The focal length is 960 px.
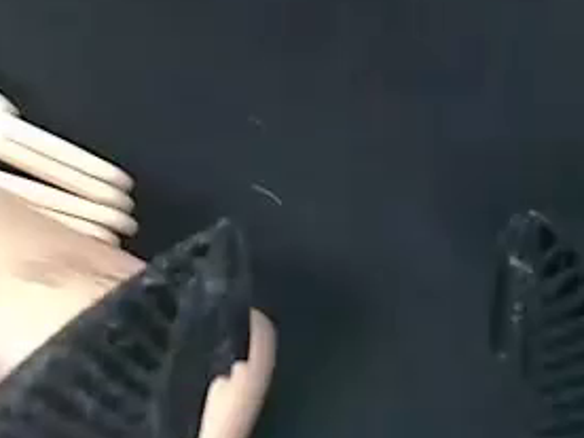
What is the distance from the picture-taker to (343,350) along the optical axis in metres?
0.274

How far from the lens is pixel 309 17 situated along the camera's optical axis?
25.3cm

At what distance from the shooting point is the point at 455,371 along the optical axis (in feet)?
0.929

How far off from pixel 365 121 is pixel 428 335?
0.213ft

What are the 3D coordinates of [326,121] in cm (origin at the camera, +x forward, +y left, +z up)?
(26.0, -1.0, 2.6)

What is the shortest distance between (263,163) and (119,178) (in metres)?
0.038

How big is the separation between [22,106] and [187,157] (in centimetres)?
4.4

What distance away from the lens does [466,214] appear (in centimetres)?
27.4

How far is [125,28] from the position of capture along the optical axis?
0.243m

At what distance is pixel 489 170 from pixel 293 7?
0.074 m

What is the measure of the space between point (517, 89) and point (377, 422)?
0.103 metres

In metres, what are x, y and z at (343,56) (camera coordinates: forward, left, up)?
(0.257, -0.014, 0.044)

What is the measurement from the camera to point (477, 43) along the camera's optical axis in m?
0.264

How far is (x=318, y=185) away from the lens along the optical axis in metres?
0.263

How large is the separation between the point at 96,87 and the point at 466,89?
10.2cm

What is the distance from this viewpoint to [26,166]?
0.241 meters

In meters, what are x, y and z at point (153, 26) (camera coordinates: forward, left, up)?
(0.244, 0.036, 0.050)

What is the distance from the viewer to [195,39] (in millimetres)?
247
